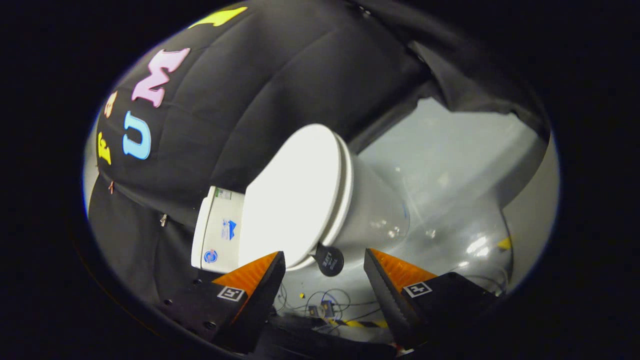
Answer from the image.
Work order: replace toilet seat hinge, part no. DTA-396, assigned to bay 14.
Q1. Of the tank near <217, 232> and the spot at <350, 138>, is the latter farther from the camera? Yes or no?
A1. Yes.

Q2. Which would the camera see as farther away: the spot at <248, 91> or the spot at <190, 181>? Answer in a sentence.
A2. Depth comparison of the spot at <248, 91> and the spot at <190, 181>: the farther is the spot at <190, 181>.

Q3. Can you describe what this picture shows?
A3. A fisheye view shows two black and orange gripper fingers in front of a white toilet, with black fabric bearing colourful letters behind it and a shiny grey floor to the right.

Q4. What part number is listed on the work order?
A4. DTA-396

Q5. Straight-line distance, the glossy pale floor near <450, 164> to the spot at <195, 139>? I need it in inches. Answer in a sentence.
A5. A string stretched from the glossy pale floor near <450, 164> to the spot at <195, 139> would measure 41in.

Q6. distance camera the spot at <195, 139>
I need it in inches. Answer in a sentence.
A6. In camera coordinates, the spot at <195, 139> has a depth of 22in.

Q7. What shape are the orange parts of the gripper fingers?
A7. Roughly triangular

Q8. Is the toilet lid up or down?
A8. Down

